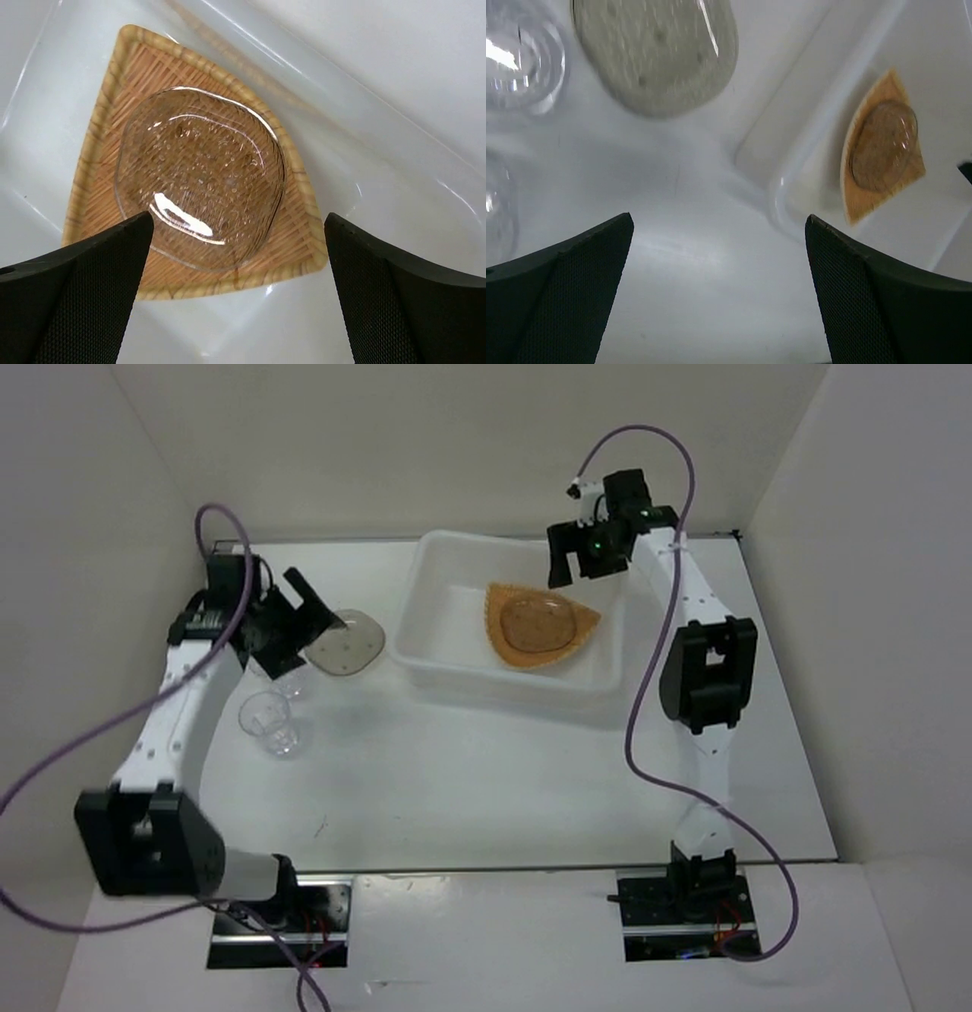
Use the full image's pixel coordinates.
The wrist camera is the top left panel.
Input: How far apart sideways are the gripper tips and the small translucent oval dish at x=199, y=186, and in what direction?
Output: I'd say 0.038 metres to the left.
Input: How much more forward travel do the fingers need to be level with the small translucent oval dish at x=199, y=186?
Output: Estimated 0.080 metres.
